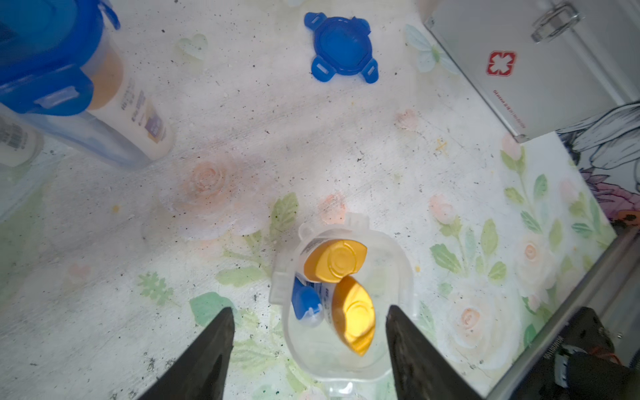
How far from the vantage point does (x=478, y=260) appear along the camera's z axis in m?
0.317

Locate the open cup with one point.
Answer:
(391, 263)

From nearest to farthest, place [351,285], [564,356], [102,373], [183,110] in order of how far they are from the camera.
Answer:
[351,285], [102,373], [183,110], [564,356]

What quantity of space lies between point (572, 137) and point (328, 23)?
1.692 feet

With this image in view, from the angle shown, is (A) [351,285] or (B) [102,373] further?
(B) [102,373]

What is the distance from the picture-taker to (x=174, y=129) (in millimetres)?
251

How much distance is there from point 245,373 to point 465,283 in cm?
29.0

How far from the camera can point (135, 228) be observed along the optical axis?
8.81 inches

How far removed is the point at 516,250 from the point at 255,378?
0.392 m

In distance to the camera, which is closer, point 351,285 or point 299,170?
point 351,285

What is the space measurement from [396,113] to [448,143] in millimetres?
94

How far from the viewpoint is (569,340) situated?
31.0cm

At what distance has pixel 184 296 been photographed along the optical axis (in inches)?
8.76

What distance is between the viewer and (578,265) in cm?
36.3

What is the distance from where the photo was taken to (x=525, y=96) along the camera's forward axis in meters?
0.336

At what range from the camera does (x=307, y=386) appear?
0.769 feet

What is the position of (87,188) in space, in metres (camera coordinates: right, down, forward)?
(-0.222, -0.005, 0.220)

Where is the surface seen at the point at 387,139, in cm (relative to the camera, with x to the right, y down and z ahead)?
(10.6, -7.2, 31.8)
